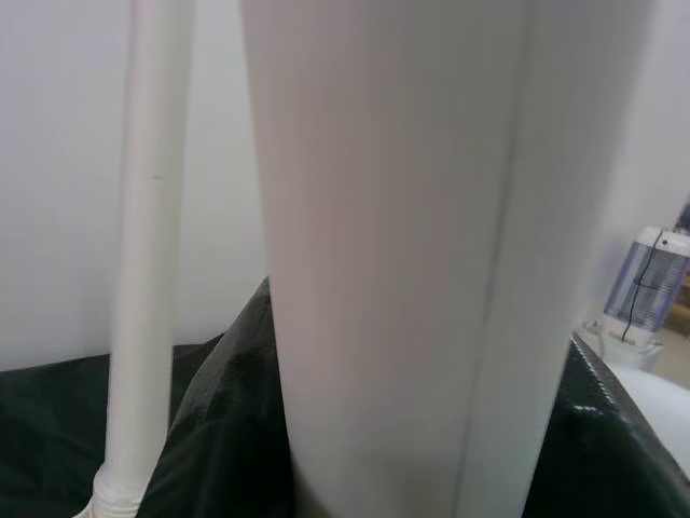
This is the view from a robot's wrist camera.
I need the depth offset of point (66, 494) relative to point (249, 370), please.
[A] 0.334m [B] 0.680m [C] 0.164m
[A]

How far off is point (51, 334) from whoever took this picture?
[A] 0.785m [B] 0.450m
[B]

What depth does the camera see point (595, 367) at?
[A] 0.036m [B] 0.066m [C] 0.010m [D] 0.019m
[B]

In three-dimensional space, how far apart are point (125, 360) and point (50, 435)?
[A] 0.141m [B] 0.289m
[B]

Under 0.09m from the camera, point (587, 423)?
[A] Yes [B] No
[A]

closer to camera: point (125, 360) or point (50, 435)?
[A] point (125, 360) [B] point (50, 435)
[A]

